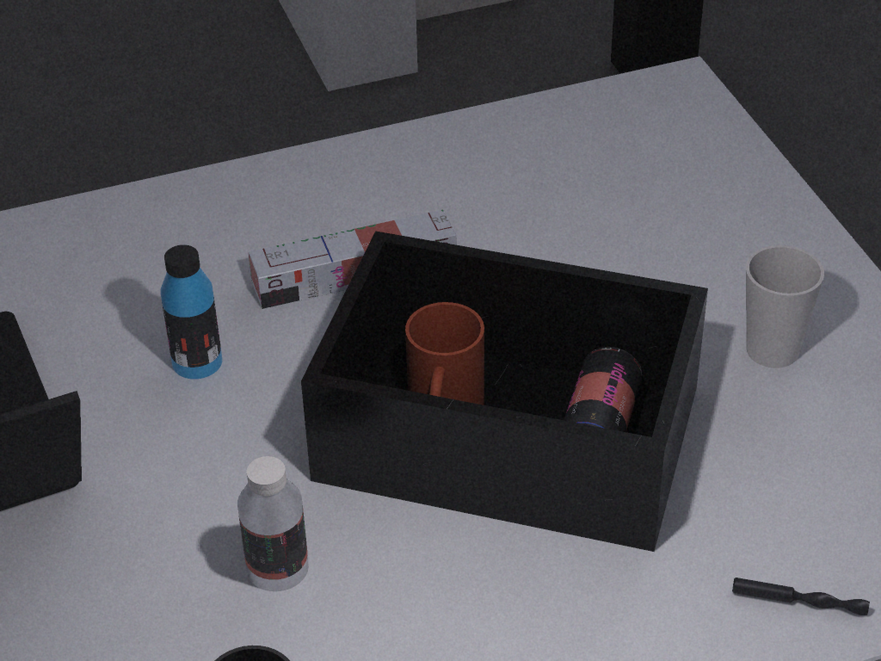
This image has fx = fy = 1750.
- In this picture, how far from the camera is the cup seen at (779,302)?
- Roughly 154 cm.
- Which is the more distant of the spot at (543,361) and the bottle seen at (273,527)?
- The spot at (543,361).
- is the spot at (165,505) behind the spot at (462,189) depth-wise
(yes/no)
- No.
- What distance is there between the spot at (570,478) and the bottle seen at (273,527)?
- Roughly 24 cm.
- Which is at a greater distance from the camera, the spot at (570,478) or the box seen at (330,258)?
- The box seen at (330,258).
